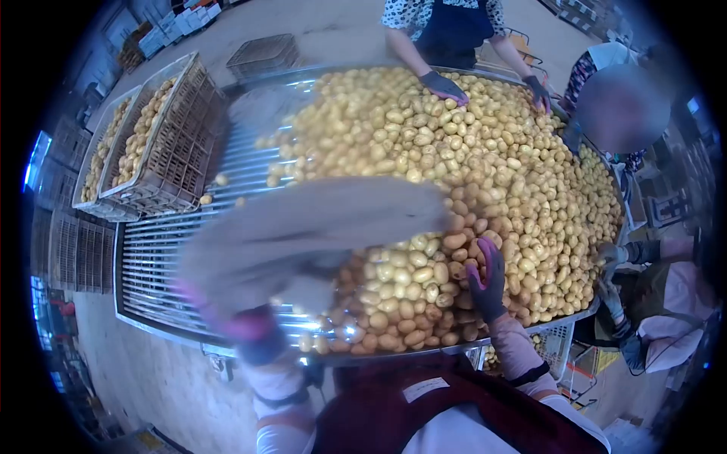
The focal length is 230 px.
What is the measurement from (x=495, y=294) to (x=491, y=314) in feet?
0.14

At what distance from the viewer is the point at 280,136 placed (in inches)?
24.88

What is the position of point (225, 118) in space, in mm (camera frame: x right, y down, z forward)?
(-548, -414, 636)

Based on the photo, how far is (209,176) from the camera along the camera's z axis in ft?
2.11

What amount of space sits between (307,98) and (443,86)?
0.45 m

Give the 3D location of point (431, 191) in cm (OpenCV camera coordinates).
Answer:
(9.5, -7.2, 39.7)

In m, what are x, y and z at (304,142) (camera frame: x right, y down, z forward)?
(-0.214, -0.266, 0.627)

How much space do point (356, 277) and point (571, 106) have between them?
1.16m

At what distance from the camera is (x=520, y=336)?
0.35 metres

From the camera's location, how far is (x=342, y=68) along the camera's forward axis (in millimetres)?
689

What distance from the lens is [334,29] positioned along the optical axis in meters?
1.57

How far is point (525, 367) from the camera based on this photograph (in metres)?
0.31

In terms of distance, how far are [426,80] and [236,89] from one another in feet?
2.33

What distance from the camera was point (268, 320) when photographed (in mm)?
215

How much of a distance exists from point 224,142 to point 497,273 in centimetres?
89.7

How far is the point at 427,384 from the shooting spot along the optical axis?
0.28 m

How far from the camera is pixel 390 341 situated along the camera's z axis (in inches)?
19.91

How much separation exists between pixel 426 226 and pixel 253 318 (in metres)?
0.31
